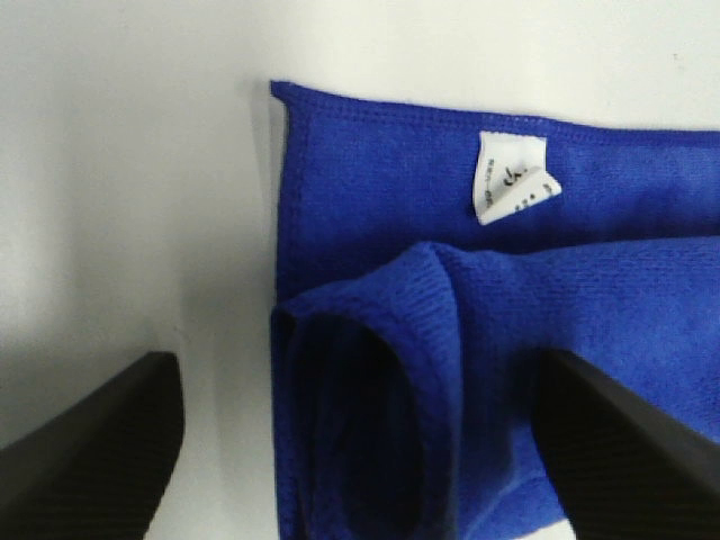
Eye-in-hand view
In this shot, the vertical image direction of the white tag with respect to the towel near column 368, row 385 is up.
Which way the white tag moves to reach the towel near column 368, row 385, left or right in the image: left.
